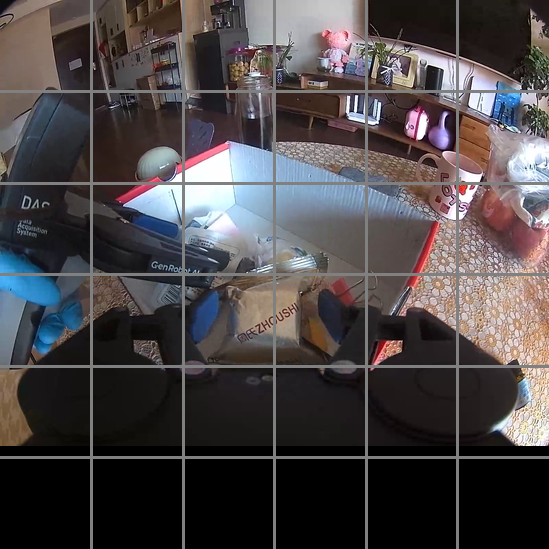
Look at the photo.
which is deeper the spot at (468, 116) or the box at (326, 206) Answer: the spot at (468, 116)
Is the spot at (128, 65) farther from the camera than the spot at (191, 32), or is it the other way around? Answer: the spot at (128, 65)
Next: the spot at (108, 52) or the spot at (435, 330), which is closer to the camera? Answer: the spot at (435, 330)
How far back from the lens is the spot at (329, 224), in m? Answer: 0.28 m
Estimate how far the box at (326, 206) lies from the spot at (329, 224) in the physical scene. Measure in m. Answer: 0.02 m
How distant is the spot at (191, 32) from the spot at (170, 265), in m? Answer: 3.02 m
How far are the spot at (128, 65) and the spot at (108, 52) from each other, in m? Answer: 1.15 m
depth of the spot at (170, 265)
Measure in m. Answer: 0.13 m
